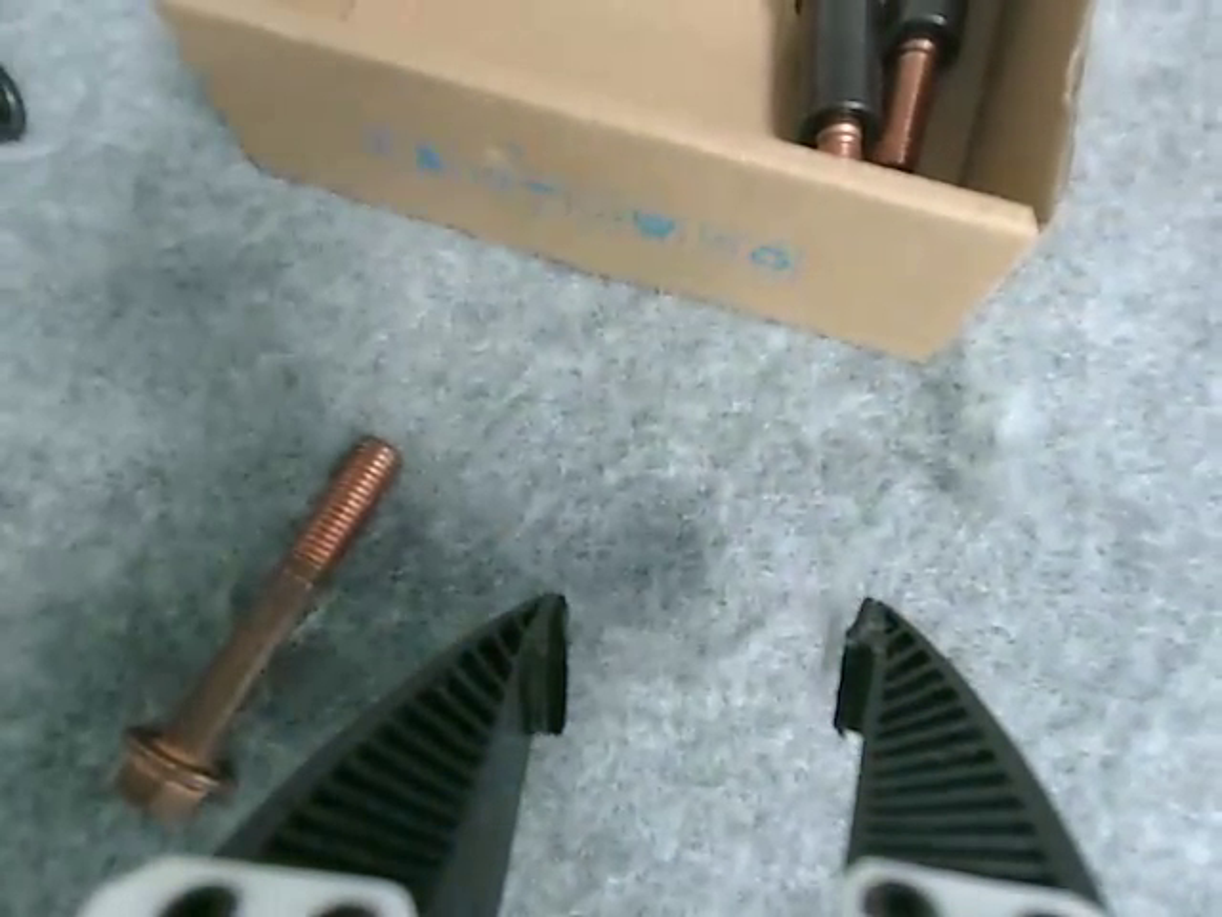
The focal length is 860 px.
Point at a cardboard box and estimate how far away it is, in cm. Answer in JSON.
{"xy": [573, 174], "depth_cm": 15.3}
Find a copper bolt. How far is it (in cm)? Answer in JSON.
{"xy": [258, 633], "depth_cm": 15.5}
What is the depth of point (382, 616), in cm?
16.2
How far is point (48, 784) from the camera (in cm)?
15.3
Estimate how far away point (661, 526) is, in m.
0.168
